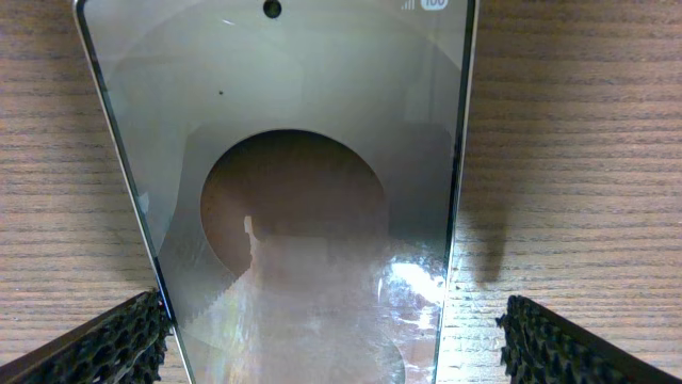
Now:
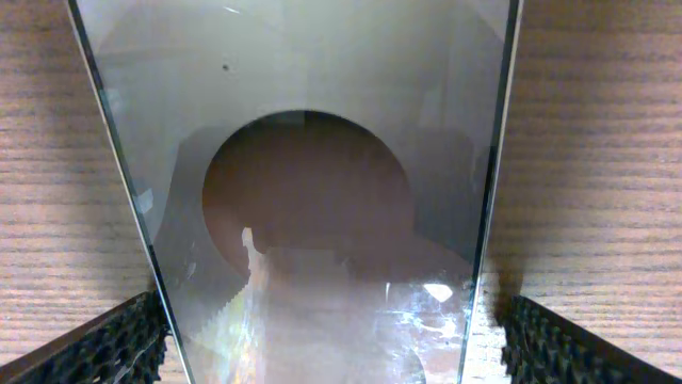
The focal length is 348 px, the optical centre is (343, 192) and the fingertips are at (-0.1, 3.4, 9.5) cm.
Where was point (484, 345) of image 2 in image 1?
[458, 336]
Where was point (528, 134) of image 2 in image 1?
[490, 147]
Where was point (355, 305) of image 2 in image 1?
[339, 300]
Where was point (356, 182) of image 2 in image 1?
[338, 191]
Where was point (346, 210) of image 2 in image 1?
[330, 216]
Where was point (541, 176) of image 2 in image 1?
[504, 183]
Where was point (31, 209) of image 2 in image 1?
[41, 218]
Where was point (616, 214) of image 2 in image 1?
[571, 216]
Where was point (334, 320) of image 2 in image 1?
[321, 314]
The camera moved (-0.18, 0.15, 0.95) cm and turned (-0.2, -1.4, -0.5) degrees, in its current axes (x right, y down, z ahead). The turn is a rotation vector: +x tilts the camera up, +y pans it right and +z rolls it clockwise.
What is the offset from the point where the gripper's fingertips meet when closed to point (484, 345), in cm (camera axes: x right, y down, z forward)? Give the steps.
In image 1: (458, 336)
Lens distortion: small
Corrected for the turn = (458, 336) rotated by (0.2, 1.4, 0.5) degrees = (466, 337)
Shift in x = 466 - 484 = -18 px
Pixels from centre = 466 - 343 = 123 px
Depth = (focal length * move right - pixels from centre * move ahead) / shift = (348 * (-0.18) - 123 * 0.95) / (-18) = (-62.64 - 116.85) / (-18) = -179.49 / (-18) = 10.0 cm
Right of the camera = (x - centre x) * depth / focal length = (484 - 343) * 10.0 / 348 = 4.1 cm
Down from the camera = (y - centre y) * depth / focal length = (345 - 192) * 10.0 / 348 = 4.4 cm
From the fingertips = (right, down, depth) - fingertips = (4.1, 4.4, 10.0) - (-0.1, 3.4, 9.5) = (4.2, 1.0, 0.5) cm
Is that point where the fingertips would close? maybe
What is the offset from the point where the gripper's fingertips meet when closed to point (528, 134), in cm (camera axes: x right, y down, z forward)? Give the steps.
In image 1: (490, 147)
Lens distortion: small
Corrected for the turn = (490, 147) rotated by (0.2, 1.4, 0.5) degrees = (501, 147)
Shift in x = 501 - 528 = -27 px
Pixels from centre = 501 - 343 = 158 px
Depth = (focal length * move right - pixels from centre * move ahead) / shift = (348 * (-0.18) - 158 * 0.95) / (-27) = (-62.64 - 150.1) / (-27) = -212.74 / (-27) = 7.9 cm
Right of the camera = (x - centre x) * depth / focal length = (528 - 343) * 7.9 / 348 = 4.2 cm
Down from the camera = (y - centre y) * depth / focal length = (134 - 192) * 7.9 / 348 = -1.3 cm
From the fingertips = (right, down, depth) - fingertips = (4.2, -1.3, 7.9) - (-0.1, 3.4, 9.5) = (4.3, -4.7, -1.6) cm
Is that point where the fingertips would close? no
